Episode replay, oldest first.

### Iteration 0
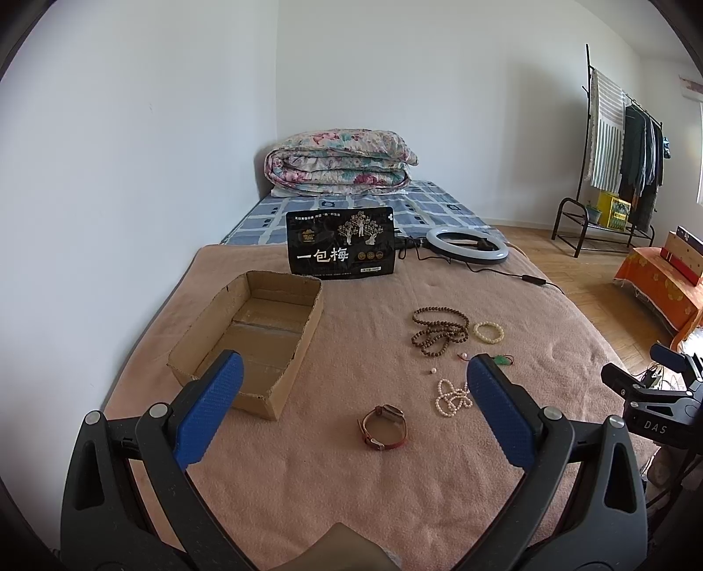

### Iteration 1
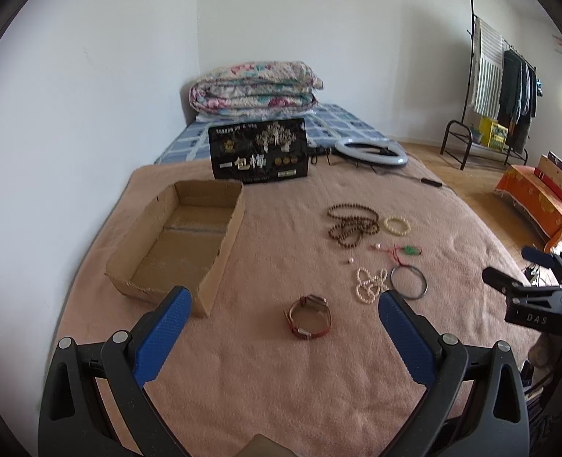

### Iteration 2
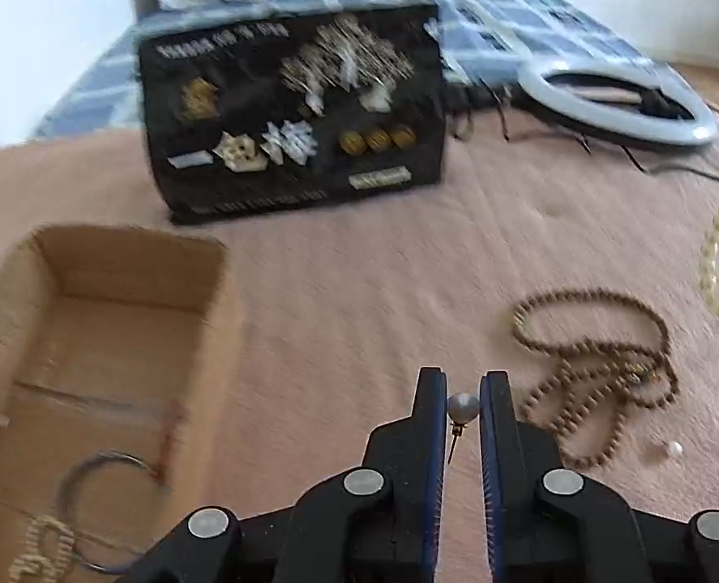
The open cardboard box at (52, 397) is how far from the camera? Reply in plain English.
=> The open cardboard box at (52, 397) sits about 27.0 cm away.
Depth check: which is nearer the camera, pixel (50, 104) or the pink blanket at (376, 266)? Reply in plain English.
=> It's the pink blanket at (376, 266).
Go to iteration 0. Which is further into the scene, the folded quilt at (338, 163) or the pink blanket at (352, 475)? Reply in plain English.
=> The folded quilt is more distant.
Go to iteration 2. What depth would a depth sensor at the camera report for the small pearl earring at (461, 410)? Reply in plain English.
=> Roughly 12.4 cm.
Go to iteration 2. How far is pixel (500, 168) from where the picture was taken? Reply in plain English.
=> About 43.1 cm from the camera.
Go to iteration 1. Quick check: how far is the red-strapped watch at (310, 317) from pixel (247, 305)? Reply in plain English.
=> roughly 8.8 cm
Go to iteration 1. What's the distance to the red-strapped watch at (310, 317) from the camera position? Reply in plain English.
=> Close to 28.4 cm.
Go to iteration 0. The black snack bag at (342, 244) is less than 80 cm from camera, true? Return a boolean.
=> true
